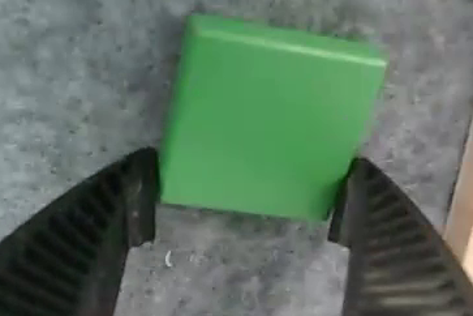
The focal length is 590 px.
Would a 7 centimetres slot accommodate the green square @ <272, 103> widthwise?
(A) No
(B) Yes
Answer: B
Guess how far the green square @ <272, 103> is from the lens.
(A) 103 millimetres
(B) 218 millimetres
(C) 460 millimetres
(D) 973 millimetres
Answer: A
